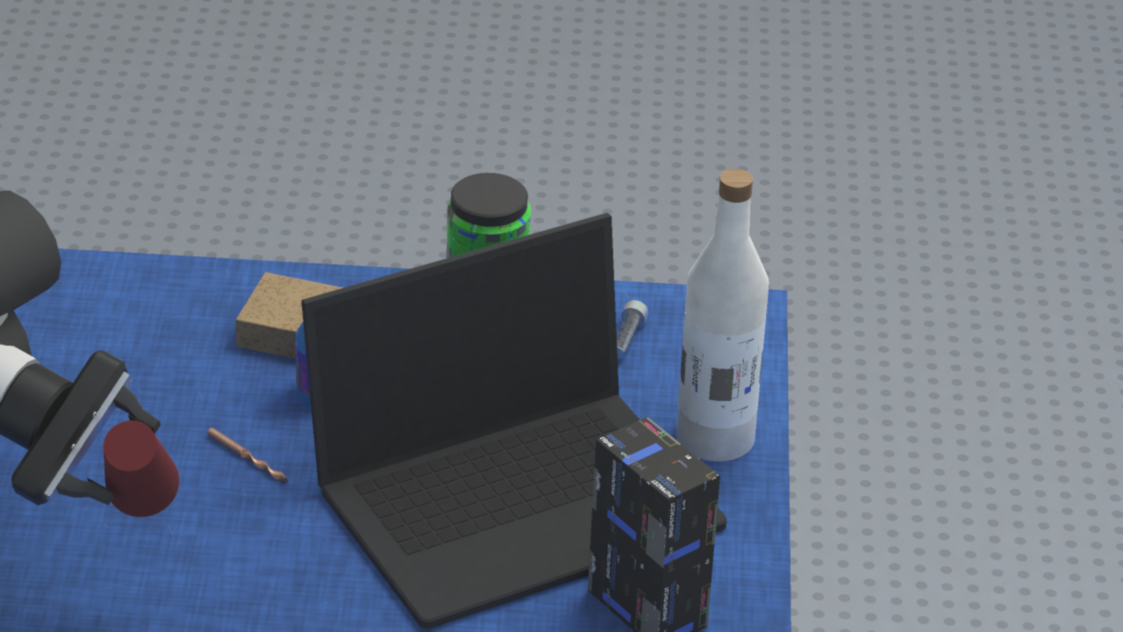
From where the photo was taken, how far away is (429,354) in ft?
10.179

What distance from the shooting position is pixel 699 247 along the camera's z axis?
16.622ft

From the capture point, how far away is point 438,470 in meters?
3.129

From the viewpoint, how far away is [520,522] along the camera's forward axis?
307.3cm

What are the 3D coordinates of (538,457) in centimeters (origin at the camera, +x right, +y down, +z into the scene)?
(-2.2, 13.4, 314.9)

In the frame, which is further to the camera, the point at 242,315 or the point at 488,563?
the point at 242,315

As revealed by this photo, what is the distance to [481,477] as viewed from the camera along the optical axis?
312.4 centimetres

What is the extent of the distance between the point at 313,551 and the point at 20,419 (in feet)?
1.079

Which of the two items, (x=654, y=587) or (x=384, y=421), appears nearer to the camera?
(x=654, y=587)

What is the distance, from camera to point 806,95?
5420 millimetres

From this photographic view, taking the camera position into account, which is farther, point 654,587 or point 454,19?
point 454,19

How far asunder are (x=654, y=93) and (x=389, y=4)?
1.657 feet

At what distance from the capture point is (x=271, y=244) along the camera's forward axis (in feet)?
16.506

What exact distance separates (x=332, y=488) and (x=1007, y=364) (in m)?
1.958

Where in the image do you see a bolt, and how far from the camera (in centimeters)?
(630, 324), 331.3 centimeters

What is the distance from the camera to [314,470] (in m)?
3.142

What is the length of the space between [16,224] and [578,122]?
251.7 cm

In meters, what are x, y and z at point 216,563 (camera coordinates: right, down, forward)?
(-0.314, 0.226, 3.030)
